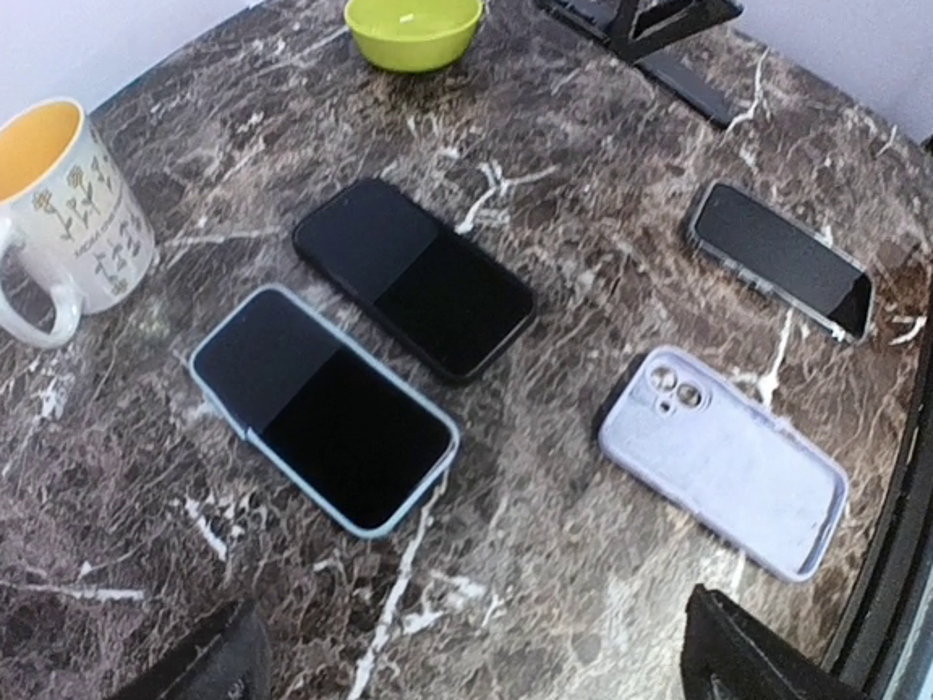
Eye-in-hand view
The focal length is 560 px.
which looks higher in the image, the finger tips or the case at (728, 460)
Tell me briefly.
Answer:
The case at (728, 460) is higher in the image.
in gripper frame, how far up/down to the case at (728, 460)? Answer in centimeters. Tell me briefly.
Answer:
Move the gripper 9.0 centimeters down.
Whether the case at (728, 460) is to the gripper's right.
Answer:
Yes.
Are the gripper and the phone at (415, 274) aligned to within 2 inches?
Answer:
Yes.
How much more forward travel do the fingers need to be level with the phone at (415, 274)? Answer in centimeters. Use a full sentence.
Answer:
Along the tool axis, the phone at (415, 274) sits beyond the tool tip by 24.7 centimeters.
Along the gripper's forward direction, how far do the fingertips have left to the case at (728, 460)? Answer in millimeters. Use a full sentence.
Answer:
The fingertips would draw level with the case at (728, 460) after a forward move of 168 millimeters.
